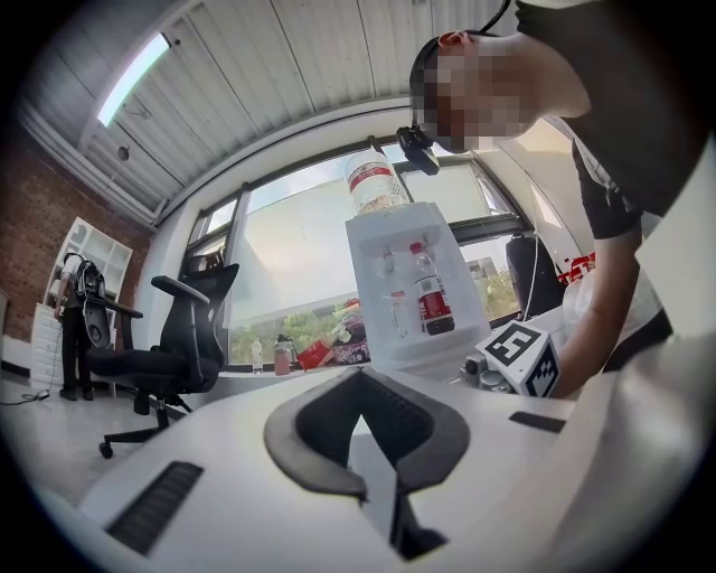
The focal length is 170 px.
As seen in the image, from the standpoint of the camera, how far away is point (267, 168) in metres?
1.68

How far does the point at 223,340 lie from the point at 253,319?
345mm

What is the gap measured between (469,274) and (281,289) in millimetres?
1206

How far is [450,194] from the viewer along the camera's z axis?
1.22m

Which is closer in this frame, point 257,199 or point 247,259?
point 247,259

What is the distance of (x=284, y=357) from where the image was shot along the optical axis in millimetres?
786

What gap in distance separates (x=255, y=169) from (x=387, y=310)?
2347 mm

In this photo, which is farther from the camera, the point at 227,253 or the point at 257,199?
the point at 257,199

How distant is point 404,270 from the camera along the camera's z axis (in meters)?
0.42

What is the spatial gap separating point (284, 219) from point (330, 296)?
0.92 meters

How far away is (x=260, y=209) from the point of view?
1612 millimetres

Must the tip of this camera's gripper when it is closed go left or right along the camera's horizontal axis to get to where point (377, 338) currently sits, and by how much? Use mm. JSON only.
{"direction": "right", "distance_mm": 38}

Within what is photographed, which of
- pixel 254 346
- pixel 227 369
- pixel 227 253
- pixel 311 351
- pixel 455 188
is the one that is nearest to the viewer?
pixel 311 351

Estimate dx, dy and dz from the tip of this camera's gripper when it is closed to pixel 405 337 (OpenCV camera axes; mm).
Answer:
(98, 59, 243)

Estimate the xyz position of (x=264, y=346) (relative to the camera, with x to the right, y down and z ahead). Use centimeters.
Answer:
(-67.4, 43.9, 110.3)

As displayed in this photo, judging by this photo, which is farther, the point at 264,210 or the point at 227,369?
the point at 264,210

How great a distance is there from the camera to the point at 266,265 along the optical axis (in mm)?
1327

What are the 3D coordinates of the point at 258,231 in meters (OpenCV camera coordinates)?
(-0.975, -0.550, 1.496)

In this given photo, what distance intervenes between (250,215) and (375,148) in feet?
5.04

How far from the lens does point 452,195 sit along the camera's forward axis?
3.974 ft

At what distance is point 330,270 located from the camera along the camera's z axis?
3.892ft

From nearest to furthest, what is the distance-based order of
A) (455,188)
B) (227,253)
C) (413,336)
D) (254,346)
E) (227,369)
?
1. (413,336)
2. (254,346)
3. (227,369)
4. (455,188)
5. (227,253)

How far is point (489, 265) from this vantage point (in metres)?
1.06

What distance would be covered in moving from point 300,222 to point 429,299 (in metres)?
1.38

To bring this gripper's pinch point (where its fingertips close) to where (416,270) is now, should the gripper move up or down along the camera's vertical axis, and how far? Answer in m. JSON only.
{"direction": "up", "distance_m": 0.093}

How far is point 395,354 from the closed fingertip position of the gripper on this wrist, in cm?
27.0

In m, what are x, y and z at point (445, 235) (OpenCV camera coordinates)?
(0.253, -0.145, 0.438)
